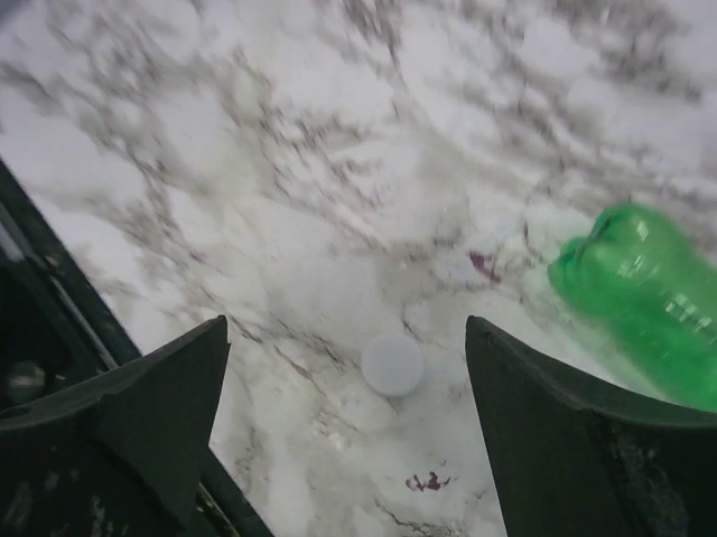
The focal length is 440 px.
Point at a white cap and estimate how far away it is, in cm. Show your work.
Location: (392, 363)
Edges: (361, 365), (424, 365)
Apparent size = 424 - 361 = 63 px
True size ≈ 3.9 cm
Depth = focal length * true size / apparent size = 440 * 3.9 / 63 = 27.2 cm
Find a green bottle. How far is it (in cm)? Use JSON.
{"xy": [635, 276], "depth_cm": 20.1}
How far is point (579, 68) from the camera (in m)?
0.297
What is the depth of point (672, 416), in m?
0.064
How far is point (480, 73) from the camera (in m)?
0.312
